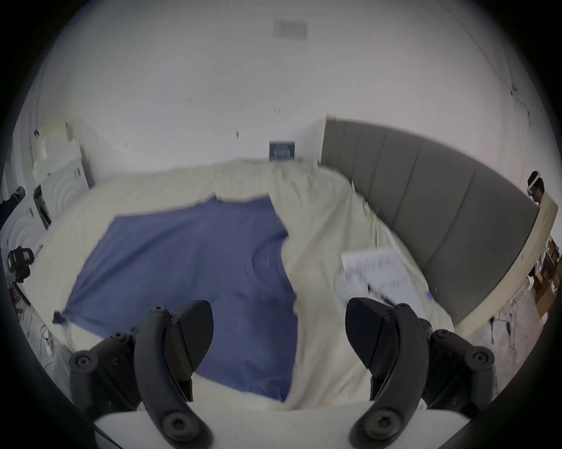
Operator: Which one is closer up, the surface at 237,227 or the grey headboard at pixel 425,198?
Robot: the grey headboard at pixel 425,198
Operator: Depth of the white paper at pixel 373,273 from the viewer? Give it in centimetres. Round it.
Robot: ~34 cm
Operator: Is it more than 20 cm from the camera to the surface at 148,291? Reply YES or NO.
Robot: YES
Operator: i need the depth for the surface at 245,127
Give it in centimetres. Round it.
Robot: ~98 cm
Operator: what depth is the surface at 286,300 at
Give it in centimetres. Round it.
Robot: ~31 cm
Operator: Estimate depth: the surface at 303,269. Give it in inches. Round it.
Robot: ~15 in
